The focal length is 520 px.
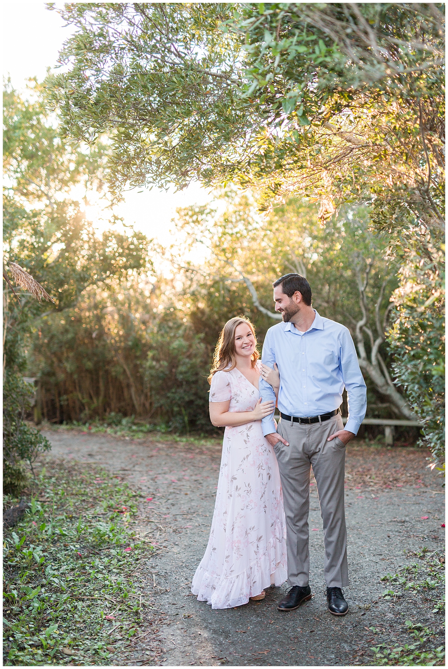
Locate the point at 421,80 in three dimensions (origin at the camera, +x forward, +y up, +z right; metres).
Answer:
(2.70, 1.32, 1.03)

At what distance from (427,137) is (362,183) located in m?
0.79

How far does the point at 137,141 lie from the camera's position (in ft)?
11.9

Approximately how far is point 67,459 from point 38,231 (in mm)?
3818

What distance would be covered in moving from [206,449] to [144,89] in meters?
6.97

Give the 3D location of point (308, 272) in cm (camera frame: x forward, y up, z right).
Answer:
(1007, 120, 163)

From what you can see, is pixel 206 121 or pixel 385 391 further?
pixel 385 391

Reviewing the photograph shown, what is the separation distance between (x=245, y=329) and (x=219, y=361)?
299mm

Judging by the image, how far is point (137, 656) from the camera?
284 cm

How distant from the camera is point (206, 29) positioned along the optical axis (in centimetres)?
350

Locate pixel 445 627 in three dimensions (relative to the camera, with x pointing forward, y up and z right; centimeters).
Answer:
(280, -158, 119)

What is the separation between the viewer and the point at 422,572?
12.6 ft

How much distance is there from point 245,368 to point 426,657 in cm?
193

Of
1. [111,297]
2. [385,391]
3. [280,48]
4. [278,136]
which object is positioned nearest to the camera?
[280,48]

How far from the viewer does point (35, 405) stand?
12922 mm

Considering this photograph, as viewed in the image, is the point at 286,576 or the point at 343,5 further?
the point at 286,576

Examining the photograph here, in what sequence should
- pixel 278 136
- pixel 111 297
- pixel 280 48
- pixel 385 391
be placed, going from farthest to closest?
pixel 111 297 → pixel 385 391 → pixel 278 136 → pixel 280 48

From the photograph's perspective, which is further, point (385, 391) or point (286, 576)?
point (385, 391)

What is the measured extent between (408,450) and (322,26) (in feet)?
26.2

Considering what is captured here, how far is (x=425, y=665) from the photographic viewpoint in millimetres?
2578

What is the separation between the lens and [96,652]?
9.48 feet

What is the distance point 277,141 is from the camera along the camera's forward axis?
3256 millimetres

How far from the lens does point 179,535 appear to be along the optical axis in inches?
193
